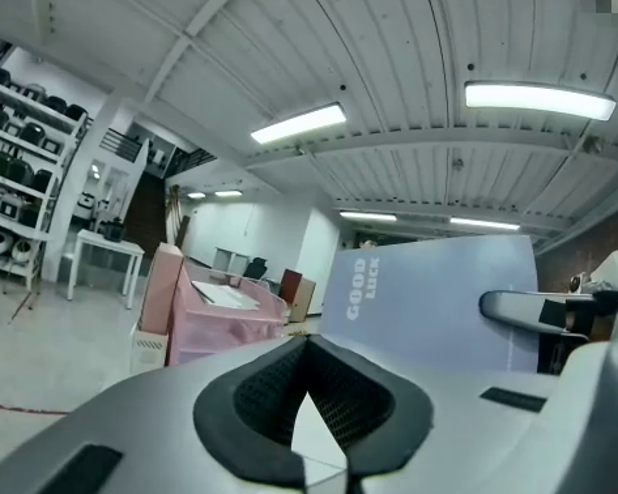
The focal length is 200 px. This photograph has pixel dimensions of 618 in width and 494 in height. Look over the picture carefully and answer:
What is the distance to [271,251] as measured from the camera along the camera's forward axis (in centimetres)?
423.4

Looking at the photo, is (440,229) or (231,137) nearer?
(231,137)

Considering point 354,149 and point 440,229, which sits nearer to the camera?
point 354,149

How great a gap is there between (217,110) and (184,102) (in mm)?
536

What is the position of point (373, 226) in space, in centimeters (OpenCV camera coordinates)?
(161.8, -50.7, 482.4)

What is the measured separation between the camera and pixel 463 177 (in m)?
2.324

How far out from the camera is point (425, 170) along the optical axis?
99.04 inches

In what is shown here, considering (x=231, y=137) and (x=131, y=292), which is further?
(x=231, y=137)

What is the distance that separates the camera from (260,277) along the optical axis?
358.2cm

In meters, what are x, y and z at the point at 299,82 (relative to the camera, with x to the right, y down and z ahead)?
(-0.089, -1.666, 1.637)

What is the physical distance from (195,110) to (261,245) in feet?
9.688

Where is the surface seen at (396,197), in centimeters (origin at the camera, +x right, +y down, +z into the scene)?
(171.4, -95.1, 359.9)

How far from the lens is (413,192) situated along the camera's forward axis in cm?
322.7

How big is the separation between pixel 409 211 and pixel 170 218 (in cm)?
607.8

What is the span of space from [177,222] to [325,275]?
4.206 metres

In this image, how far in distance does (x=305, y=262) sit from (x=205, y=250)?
327.1 centimetres

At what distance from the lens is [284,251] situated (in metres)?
4.067

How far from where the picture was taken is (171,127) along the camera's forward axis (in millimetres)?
2353

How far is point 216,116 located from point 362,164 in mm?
2342

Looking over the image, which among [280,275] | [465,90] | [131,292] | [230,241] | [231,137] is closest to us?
[465,90]

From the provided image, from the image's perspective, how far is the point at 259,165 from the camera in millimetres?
3254

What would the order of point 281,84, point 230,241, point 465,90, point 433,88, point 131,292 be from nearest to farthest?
point 465,90
point 433,88
point 281,84
point 131,292
point 230,241

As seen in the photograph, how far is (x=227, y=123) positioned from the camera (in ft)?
8.332
